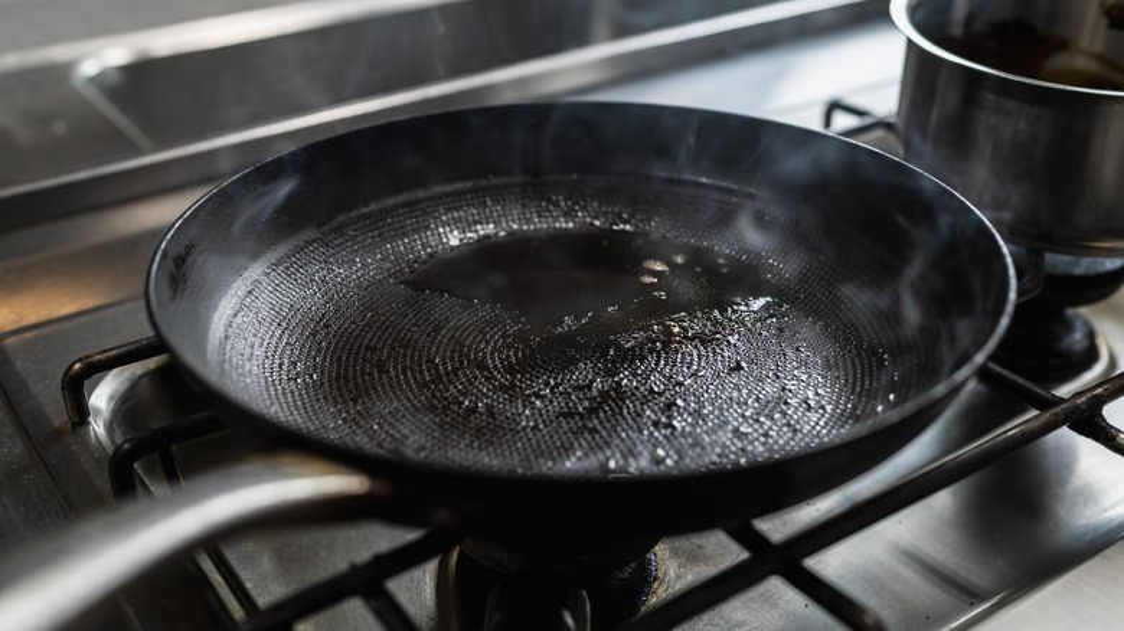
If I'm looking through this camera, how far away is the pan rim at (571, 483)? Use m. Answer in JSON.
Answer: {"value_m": 0.452}
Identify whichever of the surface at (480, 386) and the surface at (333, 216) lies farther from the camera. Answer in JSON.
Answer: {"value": "surface at (333, 216)"}
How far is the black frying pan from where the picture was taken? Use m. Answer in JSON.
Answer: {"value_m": 0.611}
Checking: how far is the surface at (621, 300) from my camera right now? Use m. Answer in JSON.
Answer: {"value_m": 0.620}
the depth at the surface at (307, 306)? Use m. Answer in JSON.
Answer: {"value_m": 0.604}
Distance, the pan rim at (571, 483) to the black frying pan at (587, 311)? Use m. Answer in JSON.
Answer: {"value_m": 0.166}
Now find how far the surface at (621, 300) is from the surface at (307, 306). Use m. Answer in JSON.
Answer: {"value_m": 0.118}
